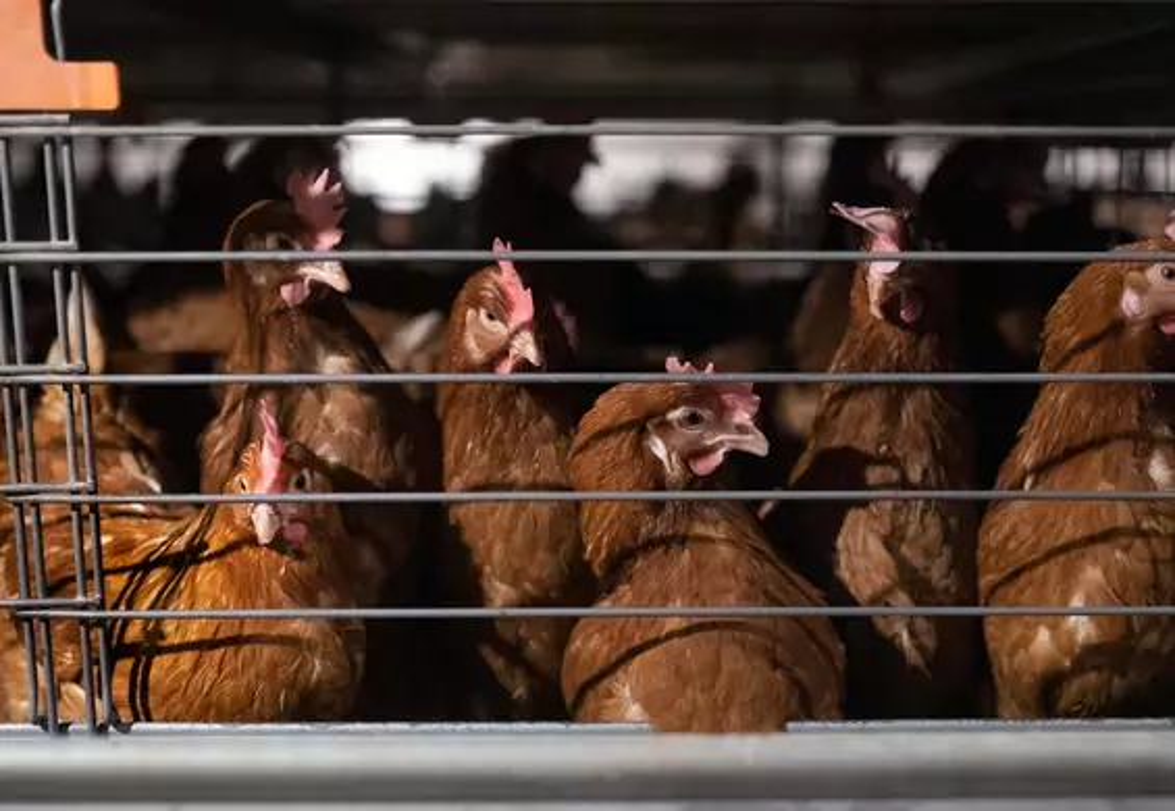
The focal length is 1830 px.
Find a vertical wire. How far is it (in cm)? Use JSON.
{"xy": [69, 427], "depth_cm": 104.0}
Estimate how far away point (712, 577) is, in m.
1.20
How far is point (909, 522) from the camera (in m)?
1.27
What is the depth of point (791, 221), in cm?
153.4
